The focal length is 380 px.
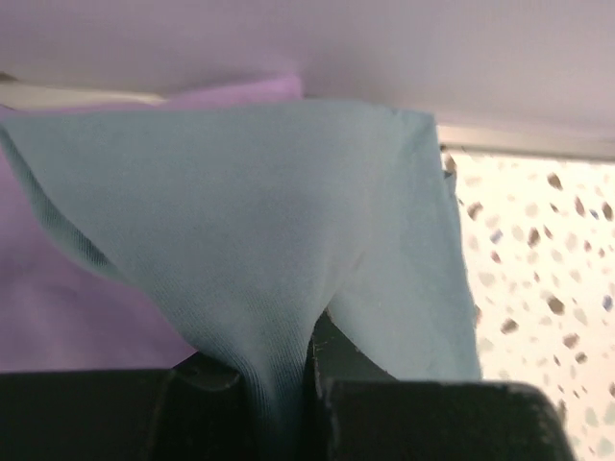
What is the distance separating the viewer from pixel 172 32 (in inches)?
8.65

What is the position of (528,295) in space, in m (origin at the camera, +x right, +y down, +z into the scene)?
(0.208, 0.060, 0.358)

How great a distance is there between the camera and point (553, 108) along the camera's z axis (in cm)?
33.4

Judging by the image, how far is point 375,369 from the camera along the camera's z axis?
7.5 centimetres

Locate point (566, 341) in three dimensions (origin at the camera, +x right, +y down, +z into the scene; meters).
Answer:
(0.249, 0.106, 0.365)

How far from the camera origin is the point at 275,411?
8.3 centimetres

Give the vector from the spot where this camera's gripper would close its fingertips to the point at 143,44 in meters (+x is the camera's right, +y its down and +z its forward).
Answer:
(-0.097, -0.141, 0.081)

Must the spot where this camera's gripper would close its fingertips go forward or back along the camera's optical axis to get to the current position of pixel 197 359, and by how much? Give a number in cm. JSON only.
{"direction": "back", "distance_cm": 6.7}

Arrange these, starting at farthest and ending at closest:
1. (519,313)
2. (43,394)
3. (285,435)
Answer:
(519,313) > (285,435) > (43,394)

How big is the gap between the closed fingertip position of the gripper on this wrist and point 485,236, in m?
0.266

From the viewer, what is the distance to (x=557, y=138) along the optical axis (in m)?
0.394

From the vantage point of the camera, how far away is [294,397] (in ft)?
0.273

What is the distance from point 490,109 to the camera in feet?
1.087

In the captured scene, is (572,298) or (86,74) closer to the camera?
(86,74)

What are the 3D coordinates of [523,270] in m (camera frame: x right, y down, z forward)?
(0.203, 0.036, 0.360)

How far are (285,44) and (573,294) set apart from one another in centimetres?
36.1

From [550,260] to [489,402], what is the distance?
1.327ft

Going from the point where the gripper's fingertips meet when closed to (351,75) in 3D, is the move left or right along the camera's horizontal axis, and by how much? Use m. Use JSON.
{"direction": "right", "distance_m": 0.035}

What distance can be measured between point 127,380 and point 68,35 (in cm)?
25.4

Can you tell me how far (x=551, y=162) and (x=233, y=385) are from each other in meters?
0.422

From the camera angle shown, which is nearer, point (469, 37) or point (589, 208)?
point (469, 37)

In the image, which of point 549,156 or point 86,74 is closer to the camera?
point 86,74

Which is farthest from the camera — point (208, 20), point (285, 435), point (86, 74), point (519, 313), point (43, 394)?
point (519, 313)

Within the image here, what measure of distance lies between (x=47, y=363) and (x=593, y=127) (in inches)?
20.26

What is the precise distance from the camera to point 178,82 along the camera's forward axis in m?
0.273

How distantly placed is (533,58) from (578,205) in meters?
0.209

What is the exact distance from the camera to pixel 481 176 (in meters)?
0.359
